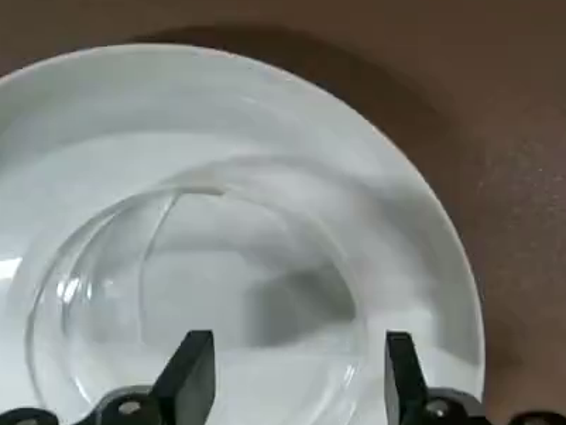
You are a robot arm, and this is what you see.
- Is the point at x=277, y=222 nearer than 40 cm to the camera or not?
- Yes
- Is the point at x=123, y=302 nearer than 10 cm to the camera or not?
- No
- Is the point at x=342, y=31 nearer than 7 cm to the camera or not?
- No
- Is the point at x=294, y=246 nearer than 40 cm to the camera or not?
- Yes
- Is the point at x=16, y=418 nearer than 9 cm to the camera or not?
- No
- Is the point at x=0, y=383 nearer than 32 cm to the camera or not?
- Yes
